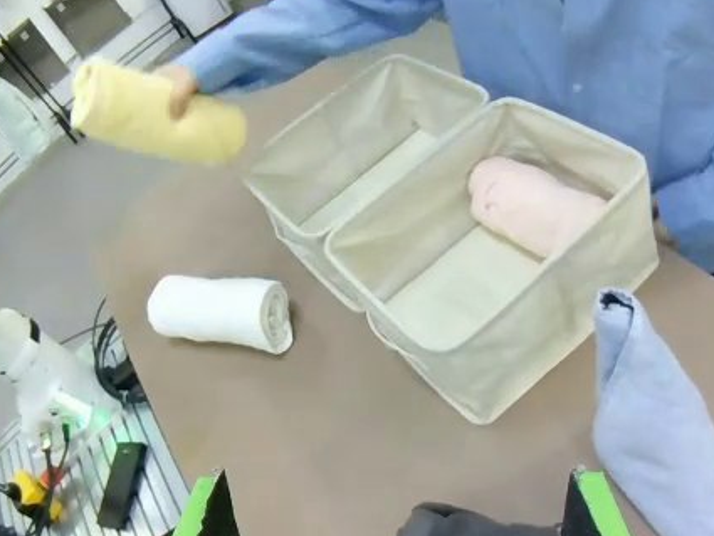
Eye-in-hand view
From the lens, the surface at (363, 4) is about 67.3 cm away.
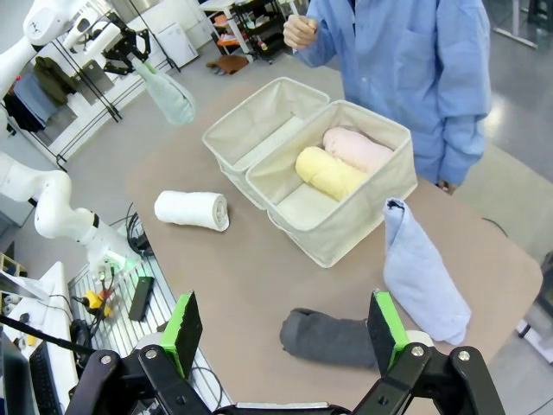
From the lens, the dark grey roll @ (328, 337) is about 46.2 cm away.
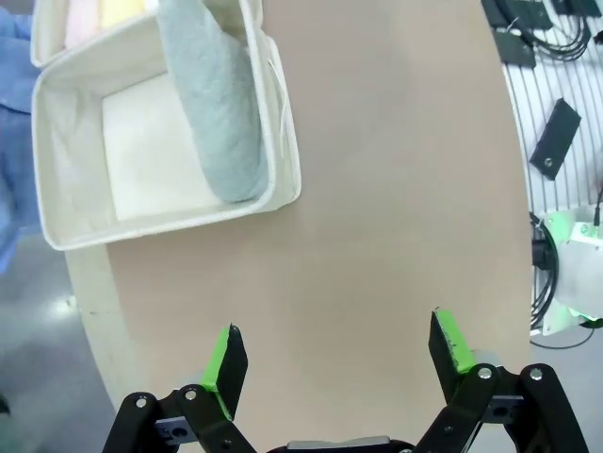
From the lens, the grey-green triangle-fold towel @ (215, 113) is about 30.8 cm away.
